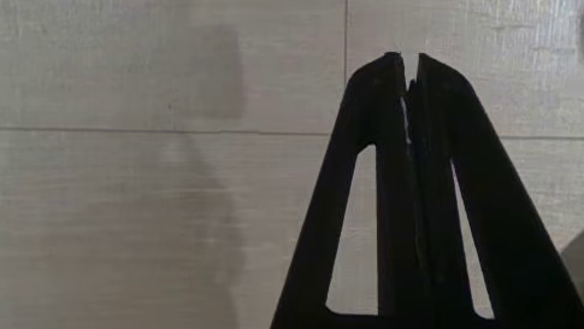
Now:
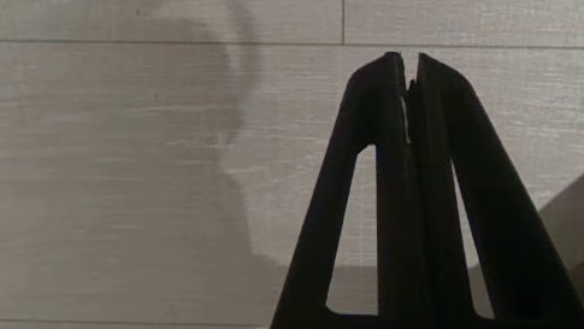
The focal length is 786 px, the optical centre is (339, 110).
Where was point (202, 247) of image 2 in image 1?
[215, 322]
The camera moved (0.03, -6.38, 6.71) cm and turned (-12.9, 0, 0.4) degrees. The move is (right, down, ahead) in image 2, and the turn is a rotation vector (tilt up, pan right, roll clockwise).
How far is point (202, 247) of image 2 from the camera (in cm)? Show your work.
In image 1: (215, 322)
Lens distortion: small
Without the rotation = (215, 322) rotated by (12.9, 0, -0.4) degrees = (220, 141)
Disparity in y = 141 - 247 = -106 px
Pixels from centre = 141 - 110 = 31 px
Depth = (focal length × move down - pixels from centre × move ahead) / disparity = (786 × (-6.38) - 31 × 6.71) / (-106) = (-5014.68 - 208.01) / (-106) = -5222.69 / (-106) = 49.3 cm
